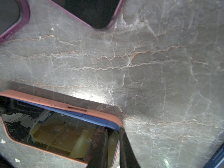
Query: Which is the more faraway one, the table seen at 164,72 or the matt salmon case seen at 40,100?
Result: the matt salmon case
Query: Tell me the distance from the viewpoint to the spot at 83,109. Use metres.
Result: about 0.110 metres
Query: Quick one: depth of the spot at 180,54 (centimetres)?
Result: about 7.8 centimetres
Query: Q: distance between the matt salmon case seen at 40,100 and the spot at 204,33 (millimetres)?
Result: about 164 millimetres
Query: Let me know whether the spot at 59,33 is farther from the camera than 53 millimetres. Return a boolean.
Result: true
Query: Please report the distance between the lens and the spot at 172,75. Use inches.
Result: about 3.3 inches
